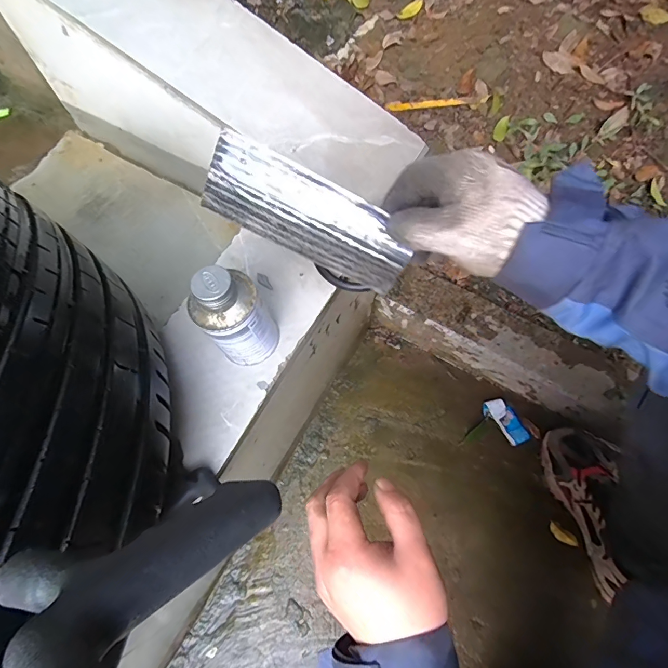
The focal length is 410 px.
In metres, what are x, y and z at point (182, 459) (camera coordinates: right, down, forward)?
(-0.149, 0.124, 0.406)

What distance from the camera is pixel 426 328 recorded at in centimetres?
75.3

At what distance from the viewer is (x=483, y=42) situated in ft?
2.898

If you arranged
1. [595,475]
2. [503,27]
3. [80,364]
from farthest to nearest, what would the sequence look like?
[503,27] → [595,475] → [80,364]

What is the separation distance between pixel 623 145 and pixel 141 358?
941 millimetres

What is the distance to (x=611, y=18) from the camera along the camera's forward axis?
2.949ft

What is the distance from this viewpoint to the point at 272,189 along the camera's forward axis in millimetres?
341

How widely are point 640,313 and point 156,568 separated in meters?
0.313

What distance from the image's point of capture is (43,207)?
2.053 feet

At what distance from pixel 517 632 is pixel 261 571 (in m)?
0.418

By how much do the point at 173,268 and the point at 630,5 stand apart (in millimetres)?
1129

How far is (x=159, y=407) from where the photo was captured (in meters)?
0.338

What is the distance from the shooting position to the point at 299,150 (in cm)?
49.7

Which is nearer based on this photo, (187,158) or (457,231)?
(457,231)

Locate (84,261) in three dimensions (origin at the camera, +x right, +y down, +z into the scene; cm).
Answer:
(-20.9, -6.1, 34.6)

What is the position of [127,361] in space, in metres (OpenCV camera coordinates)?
(-0.159, 0.021, 0.317)

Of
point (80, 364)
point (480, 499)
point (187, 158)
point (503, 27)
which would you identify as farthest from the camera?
point (503, 27)

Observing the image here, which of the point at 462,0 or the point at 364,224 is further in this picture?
the point at 462,0

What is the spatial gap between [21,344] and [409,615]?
291 mm

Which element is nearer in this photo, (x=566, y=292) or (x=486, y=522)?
(x=566, y=292)

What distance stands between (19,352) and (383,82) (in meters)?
0.878

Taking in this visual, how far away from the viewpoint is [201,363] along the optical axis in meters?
0.446

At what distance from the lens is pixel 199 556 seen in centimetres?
15.5
